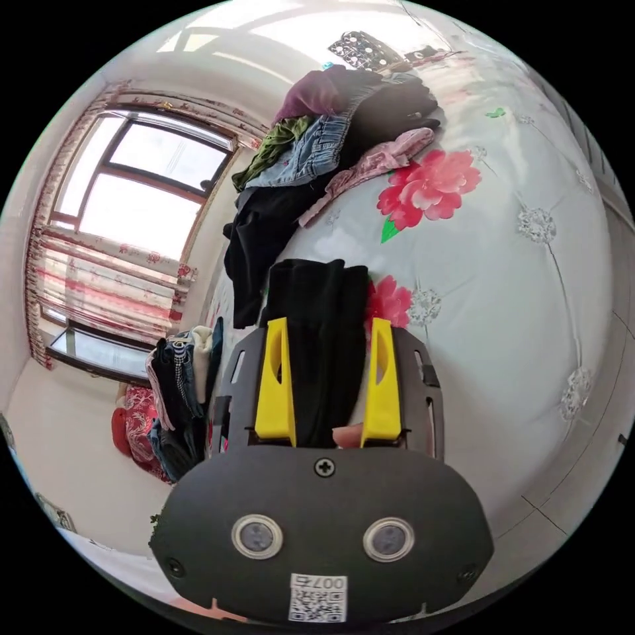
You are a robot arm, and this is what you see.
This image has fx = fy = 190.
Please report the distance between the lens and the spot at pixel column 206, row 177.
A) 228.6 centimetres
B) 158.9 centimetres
A)

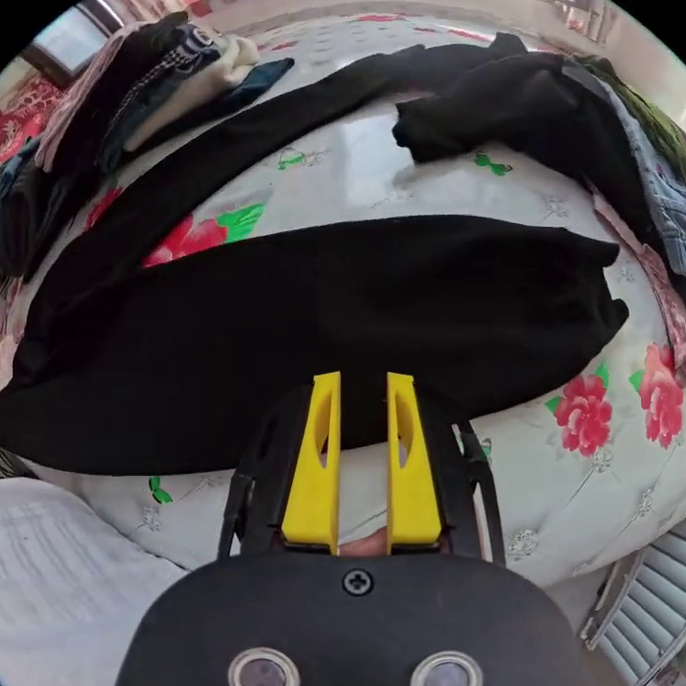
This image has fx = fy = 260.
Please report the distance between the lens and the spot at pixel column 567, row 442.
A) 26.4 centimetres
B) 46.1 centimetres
A)

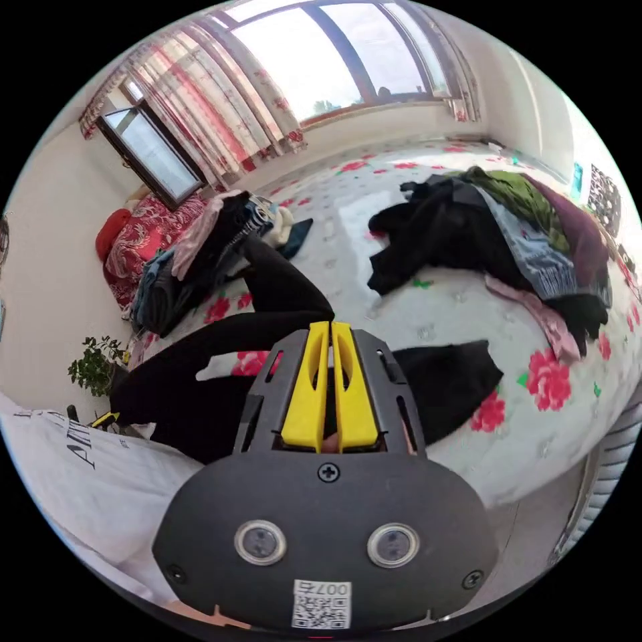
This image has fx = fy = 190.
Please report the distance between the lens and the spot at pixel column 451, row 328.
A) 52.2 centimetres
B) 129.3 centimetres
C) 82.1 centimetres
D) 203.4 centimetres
A)

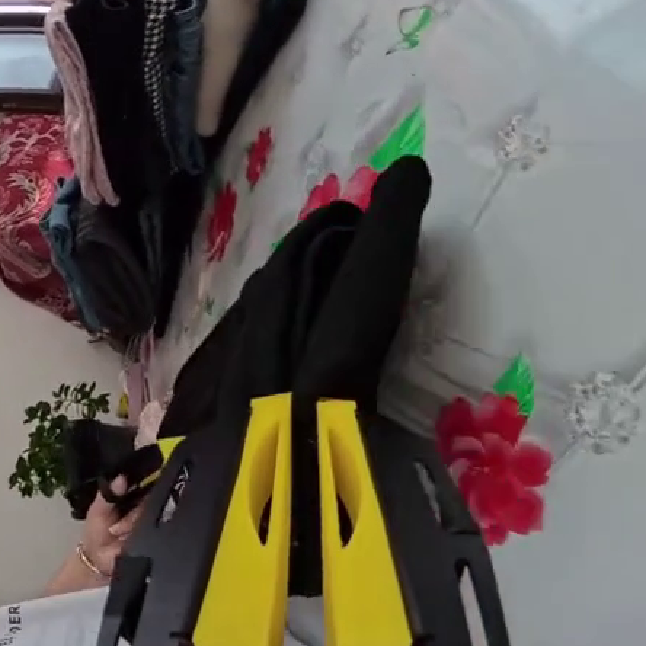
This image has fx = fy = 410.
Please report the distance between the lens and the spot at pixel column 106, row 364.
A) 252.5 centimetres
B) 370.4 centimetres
A)

